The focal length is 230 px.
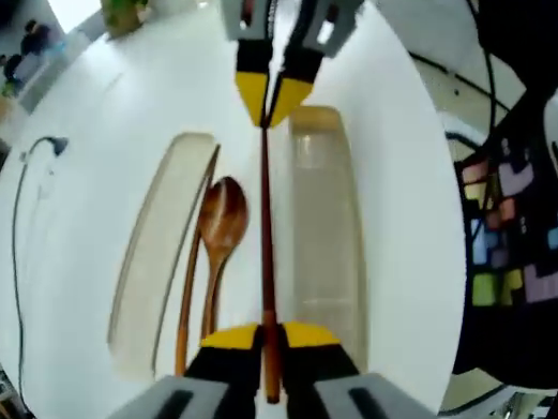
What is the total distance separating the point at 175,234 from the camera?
0.18 meters

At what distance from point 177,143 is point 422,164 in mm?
266

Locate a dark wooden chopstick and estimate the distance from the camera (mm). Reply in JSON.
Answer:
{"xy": [267, 227], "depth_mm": 143}

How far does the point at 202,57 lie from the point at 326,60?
0.20m

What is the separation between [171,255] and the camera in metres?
0.17

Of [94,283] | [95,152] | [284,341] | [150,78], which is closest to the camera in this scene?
[284,341]

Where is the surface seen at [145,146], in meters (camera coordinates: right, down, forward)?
(-0.157, -0.077, 0.224)

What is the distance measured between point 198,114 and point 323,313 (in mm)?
245

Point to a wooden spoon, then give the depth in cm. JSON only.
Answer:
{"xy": [220, 222], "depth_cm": 17.0}

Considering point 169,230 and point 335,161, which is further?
point 335,161

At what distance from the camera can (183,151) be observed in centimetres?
21.5

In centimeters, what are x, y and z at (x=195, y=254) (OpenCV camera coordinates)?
(-6.8, 3.6, 17.2)

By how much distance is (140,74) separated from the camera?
301 millimetres

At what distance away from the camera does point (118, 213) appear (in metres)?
0.19

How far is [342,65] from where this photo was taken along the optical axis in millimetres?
271

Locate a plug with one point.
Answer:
[58,145]

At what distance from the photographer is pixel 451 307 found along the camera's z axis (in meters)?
0.14

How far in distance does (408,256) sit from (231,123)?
217 millimetres

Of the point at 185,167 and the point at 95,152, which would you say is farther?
the point at 95,152

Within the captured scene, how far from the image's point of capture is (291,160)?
0.20m
